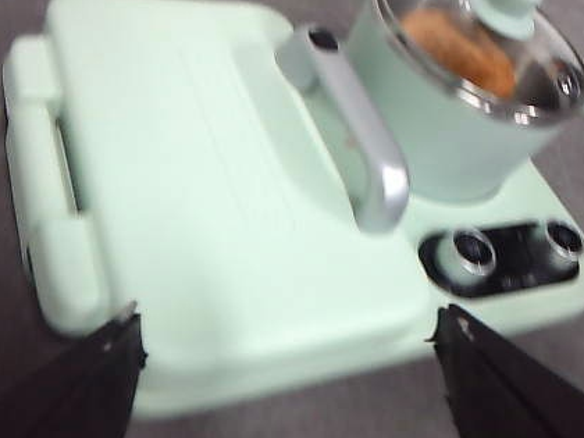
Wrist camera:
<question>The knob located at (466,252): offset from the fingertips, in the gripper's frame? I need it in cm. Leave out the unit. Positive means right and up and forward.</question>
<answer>+10.4, -10.6, +23.6</answer>
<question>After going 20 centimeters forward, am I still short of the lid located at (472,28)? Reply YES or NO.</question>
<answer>YES</answer>
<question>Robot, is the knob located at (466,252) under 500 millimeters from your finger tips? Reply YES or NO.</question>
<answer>YES</answer>
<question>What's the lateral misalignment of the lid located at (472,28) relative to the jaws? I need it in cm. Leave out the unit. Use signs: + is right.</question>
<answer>+11.5</answer>
